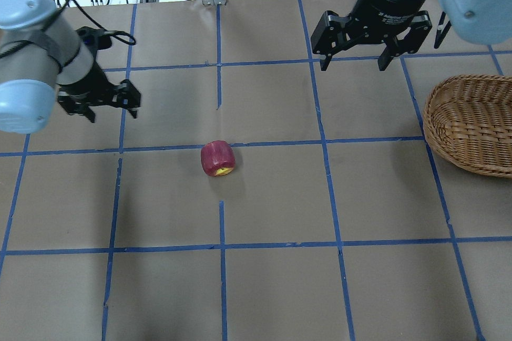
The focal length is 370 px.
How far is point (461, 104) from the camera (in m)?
0.87
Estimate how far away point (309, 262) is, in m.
0.77
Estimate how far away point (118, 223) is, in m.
0.82
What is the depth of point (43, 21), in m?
0.49
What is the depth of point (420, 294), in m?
0.73
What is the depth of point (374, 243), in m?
0.77
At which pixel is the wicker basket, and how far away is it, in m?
(491, 124), 0.851 m
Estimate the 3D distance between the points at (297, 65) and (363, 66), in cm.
16.8
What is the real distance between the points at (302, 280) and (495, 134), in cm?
56.0
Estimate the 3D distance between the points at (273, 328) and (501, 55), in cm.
88.9
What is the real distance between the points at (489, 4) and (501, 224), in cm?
70.3
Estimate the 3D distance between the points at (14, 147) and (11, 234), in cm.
21.7
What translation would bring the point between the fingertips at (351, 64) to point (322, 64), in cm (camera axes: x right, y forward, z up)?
-5.0, -1.2, -0.2
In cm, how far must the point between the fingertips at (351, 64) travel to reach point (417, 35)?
10.1
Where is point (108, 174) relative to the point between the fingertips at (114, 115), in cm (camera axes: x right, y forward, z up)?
-4.3, 10.5, -12.8
